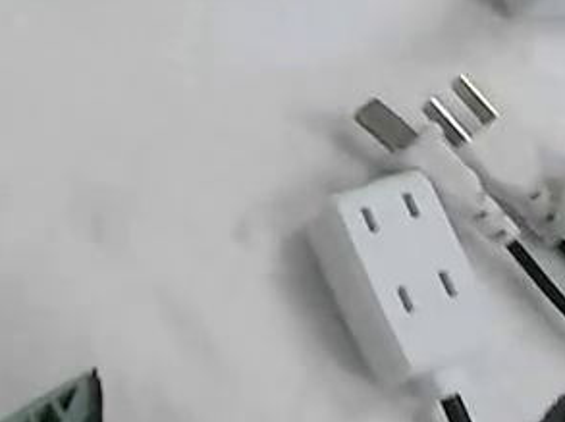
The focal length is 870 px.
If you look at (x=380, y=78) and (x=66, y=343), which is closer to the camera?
(x=66, y=343)

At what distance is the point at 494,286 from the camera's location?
250 millimetres

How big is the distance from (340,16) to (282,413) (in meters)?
0.12

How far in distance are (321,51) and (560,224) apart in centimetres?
8.3

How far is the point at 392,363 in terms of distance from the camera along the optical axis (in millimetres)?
225

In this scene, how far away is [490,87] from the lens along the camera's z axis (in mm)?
273

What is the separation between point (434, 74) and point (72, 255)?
0.12m

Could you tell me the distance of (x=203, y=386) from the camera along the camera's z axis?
0.724 feet

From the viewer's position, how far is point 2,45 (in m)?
0.24

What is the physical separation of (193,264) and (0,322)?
0.173 ft

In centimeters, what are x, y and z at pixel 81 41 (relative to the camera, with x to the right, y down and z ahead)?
(-5.7, -4.9, 24.6)

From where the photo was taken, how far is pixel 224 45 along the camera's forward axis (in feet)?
0.84

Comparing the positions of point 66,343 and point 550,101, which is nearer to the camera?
point 66,343

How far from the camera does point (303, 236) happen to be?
0.24 meters

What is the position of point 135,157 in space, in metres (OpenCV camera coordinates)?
(-0.040, -0.015, 0.238)

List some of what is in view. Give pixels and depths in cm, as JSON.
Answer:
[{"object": "loose plug", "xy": [434, 135], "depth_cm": 24.7}]

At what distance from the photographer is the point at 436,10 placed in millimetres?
278
